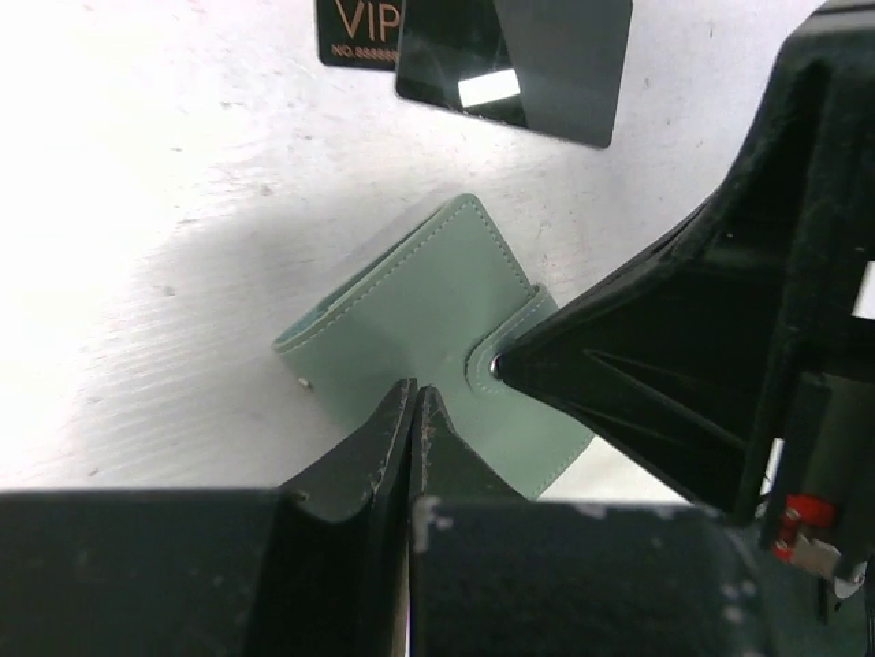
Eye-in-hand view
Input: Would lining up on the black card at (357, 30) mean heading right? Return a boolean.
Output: False
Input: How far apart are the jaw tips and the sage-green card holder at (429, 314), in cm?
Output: 3.2 centimetres
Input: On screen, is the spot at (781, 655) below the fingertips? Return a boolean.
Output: True
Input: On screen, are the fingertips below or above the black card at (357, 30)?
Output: Below
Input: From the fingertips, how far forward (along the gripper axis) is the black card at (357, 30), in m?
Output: 0.088 metres
